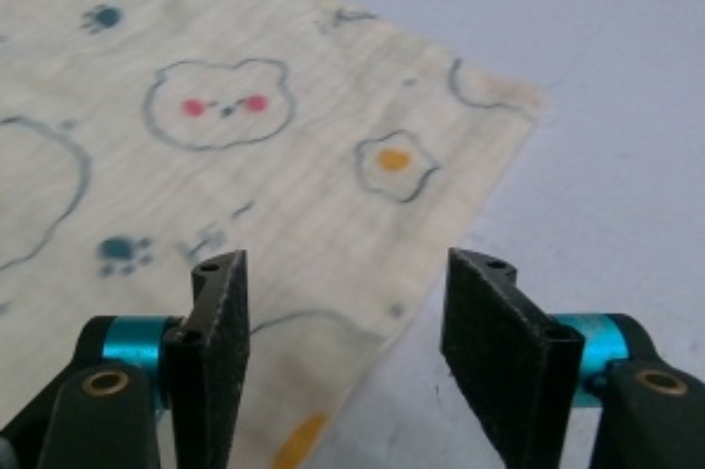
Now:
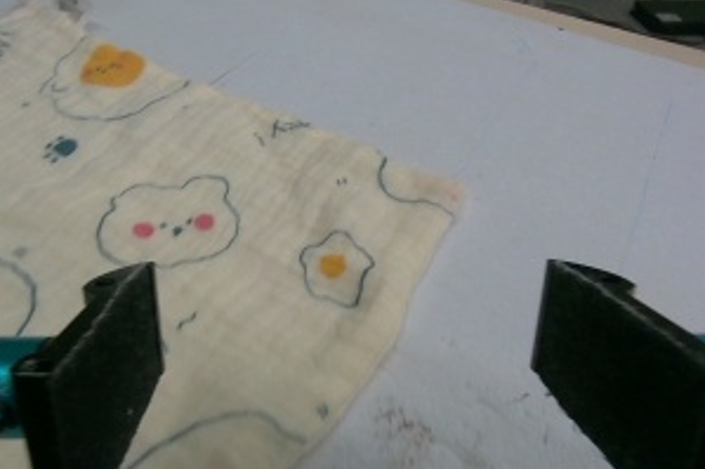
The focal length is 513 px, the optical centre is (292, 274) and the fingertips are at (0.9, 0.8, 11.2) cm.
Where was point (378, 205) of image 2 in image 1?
[448, 109]
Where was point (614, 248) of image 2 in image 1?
out of view
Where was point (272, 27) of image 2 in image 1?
out of view
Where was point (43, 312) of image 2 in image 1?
[96, 188]
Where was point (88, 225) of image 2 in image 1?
[135, 98]
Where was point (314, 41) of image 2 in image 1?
out of view
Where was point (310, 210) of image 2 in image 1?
[373, 107]
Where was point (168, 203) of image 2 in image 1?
[219, 82]
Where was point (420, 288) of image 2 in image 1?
[496, 189]
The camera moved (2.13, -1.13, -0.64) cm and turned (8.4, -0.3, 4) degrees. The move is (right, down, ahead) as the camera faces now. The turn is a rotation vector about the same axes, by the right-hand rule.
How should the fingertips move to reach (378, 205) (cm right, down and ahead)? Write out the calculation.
Match in image 1: (448, 109)
Lens distortion: small
Corrected for the turn = (448, 109) rotated by (-8.4, 0.3, -4) degrees = (436, 179)
Parallax in x = 436 - 378 = 58 px
Pixels from centre = 436 - 292 = 144 px
Depth = (focal length * move right - pixels from centre * move ahead) / parallax = (513 * 2.13 - 144 * (-0.64)) / 58 = (1092.69 - (-92.16)) / 58 = 1184.85 / 58 = 20.4 cm
Right of the camera = (x - centre x) * depth / focal length = (378 - 292) * 20.4 / 513 = 3.4 cm
Down from the camera = (y - centre y) * depth / focal length = (205 - 274) * 20.4 / 513 = -2.7 cm
Offset = (right, down, depth) - fingertips = (3.4, -2.7, 20.4) - (0.9, 0.8, 11.2) = (2.5, -3.5, 9.2) cm
Is that point where the fingertips would close? no
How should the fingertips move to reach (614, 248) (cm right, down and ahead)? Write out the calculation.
Match in image 1: out of view, so can't triangulate
Depth by eye ~ 19.8 cm
Right of the camera = (x - centre x) * depth / focal length = (614 - 292) * 19.8 / 513 = 12.4 cm
Down from the camera = (y - centre y) * depth / focal length = (248 - 274) * 19.8 / 513 = -1.0 cm
Offset = (right, down, depth) - fingertips = (12.4, -1.0, 19.8) - (0.9, 0.8, 11.2) = (11.5, -1.8, 8.6) cm
Is that point where the fingertips would close? no
